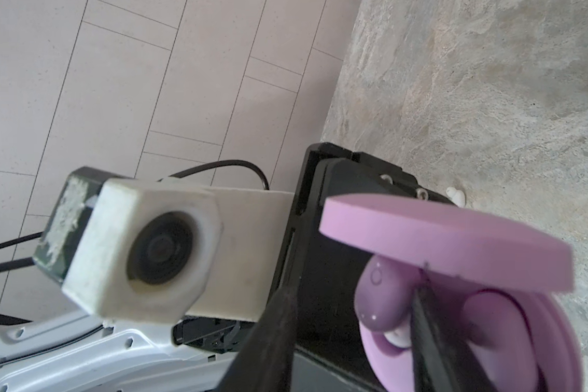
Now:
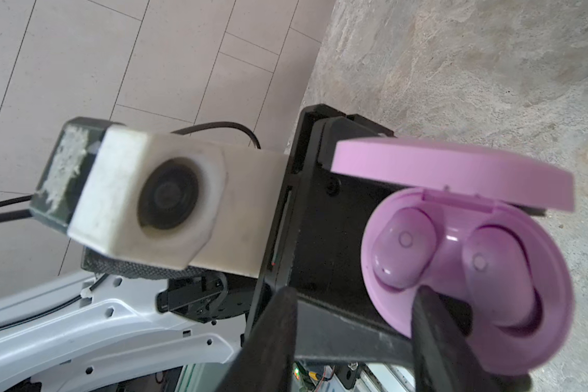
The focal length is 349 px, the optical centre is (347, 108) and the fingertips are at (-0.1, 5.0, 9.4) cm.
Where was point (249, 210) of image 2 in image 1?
[251, 255]
